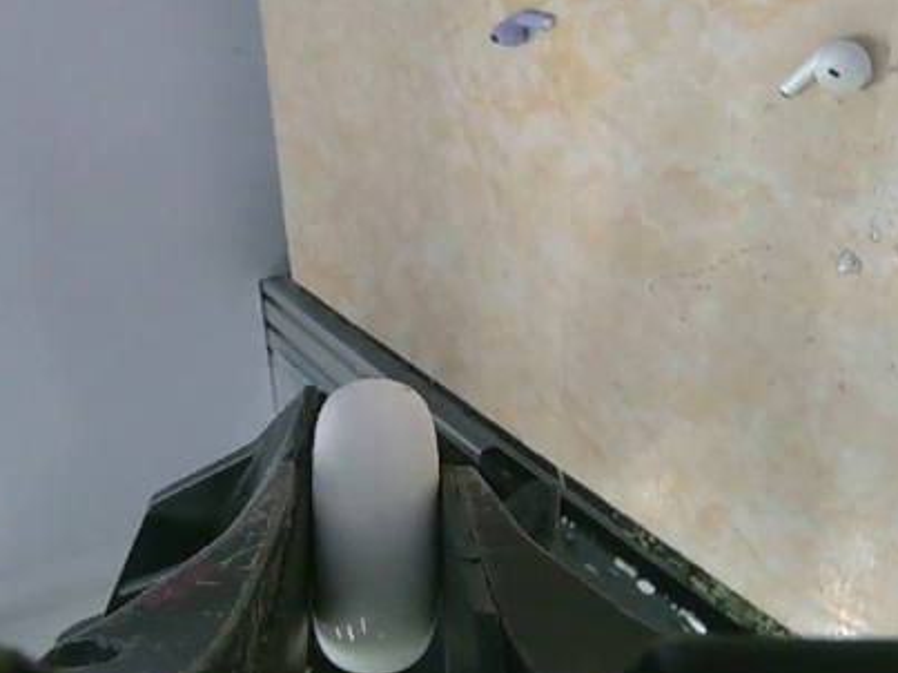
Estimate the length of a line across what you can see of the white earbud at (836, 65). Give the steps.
Actual size ≈ 2.4 cm
Edges: (796, 70), (872, 62)
Apparent size = √((872 − 796)² + (70 − 62)²) = 76 px
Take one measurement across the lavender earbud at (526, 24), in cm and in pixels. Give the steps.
Actual size ≈ 2.9 cm
Edges: (495, 42), (550, 11)
Apparent size = √((550 − 495)² + (42 − 11)²) = 63 px
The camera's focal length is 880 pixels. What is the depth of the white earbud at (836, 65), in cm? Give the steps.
Distance from the camera = focal length × actual size ÷ apparent size = 880 × 2.4 ÷ 76 = 27.8 cm
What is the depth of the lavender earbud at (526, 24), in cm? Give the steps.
Distance from the camera = focal length × actual size ÷ apparent size = 880 × 2.9 ÷ 63 = 40.5 cm
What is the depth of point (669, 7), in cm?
33.3
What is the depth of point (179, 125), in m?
0.740
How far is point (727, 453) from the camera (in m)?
0.372
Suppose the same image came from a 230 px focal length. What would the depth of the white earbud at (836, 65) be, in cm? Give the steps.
Distance from the camera = focal length × actual size ÷ apparent size = 230 × 2.4 ÷ 76 = 7.3 cm
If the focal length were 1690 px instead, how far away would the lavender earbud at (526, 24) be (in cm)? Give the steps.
Distance from the camera = focal length × actual size ÷ apparent size = 1690 × 2.9 ÷ 63 = 77.8 cm
